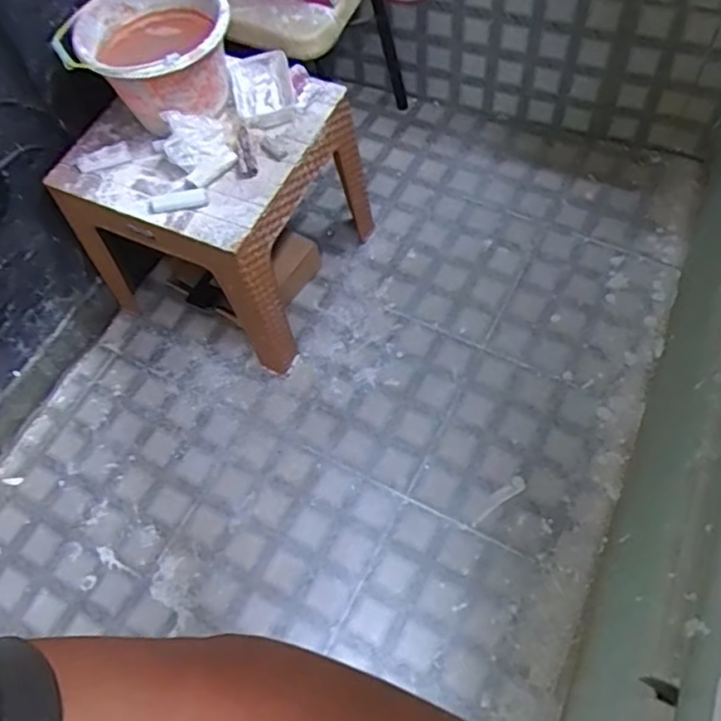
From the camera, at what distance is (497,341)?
152.0cm

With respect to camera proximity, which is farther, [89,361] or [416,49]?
[416,49]

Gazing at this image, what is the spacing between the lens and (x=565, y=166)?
5.724 ft

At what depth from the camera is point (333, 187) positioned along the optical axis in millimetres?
1730

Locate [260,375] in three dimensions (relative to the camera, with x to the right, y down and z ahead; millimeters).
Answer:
(-231, 35, 1496)

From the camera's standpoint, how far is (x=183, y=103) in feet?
3.806

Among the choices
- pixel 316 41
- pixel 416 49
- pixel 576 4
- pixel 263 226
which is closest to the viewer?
pixel 263 226

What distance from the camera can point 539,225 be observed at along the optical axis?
5.414 feet

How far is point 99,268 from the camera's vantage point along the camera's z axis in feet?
4.576

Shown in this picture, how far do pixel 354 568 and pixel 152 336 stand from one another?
0.704 meters

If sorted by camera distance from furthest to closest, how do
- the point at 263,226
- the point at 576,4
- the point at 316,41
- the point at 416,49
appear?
the point at 416,49 > the point at 576,4 > the point at 316,41 > the point at 263,226

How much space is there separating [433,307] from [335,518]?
0.559 meters

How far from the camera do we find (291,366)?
1503 millimetres

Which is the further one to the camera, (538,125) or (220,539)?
(538,125)

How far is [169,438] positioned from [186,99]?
0.701m

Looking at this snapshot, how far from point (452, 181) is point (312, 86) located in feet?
1.834

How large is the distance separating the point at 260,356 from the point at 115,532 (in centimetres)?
48.3

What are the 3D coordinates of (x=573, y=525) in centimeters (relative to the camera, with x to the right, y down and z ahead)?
(43.0, 33.3, 130.4)

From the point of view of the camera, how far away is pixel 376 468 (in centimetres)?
138.2

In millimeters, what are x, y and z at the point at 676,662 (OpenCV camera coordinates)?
(340, 325, 695)

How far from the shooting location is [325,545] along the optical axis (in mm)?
1320

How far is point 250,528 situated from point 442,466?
0.423m

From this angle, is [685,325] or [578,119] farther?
[578,119]
